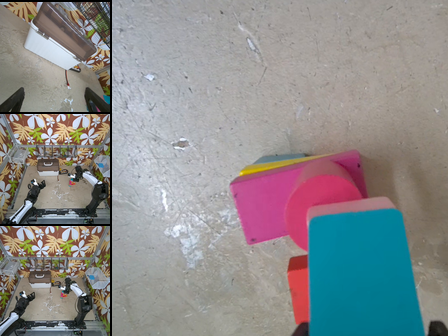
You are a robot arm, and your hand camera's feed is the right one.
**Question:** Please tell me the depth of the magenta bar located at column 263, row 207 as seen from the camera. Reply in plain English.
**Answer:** I'd say 13.8 cm.

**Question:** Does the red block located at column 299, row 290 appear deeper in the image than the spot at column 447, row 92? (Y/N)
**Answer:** N

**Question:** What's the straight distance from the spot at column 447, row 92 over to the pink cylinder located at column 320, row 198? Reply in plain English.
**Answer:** Just about 13.1 cm.

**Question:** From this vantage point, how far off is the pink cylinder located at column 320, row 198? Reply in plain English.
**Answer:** I'd say 10.3 cm.

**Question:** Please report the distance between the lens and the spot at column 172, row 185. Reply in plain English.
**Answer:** The spot at column 172, row 185 sits about 20.6 cm away.

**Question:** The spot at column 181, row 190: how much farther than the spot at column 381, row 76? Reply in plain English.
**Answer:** Estimated 3.1 cm.

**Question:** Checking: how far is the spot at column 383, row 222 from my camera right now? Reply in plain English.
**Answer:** Around 8.1 cm.

